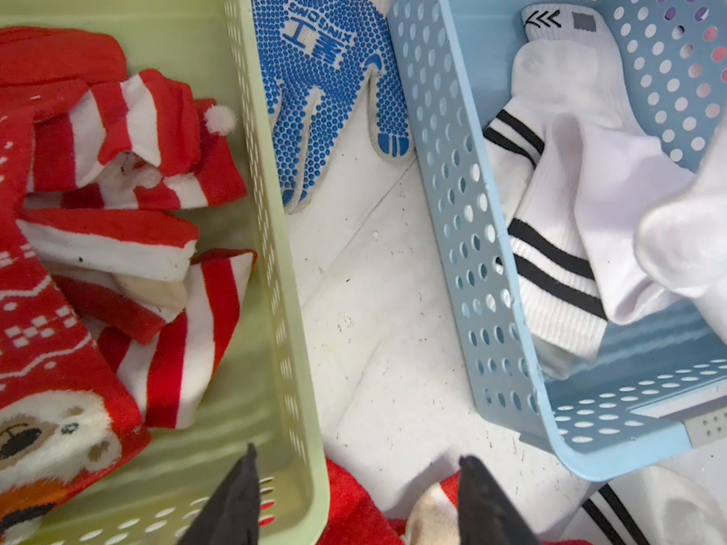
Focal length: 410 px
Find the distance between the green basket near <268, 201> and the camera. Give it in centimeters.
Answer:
Approximately 16.8 centimeters
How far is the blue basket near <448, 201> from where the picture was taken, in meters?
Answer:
Approximately 0.239 meters
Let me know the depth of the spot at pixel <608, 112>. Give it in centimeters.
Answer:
Approximately 30.2 centimeters
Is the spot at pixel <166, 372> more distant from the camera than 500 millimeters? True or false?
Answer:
False
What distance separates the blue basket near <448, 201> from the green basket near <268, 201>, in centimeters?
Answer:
Approximately 11.3 centimeters
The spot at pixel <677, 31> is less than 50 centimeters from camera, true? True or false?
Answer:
True
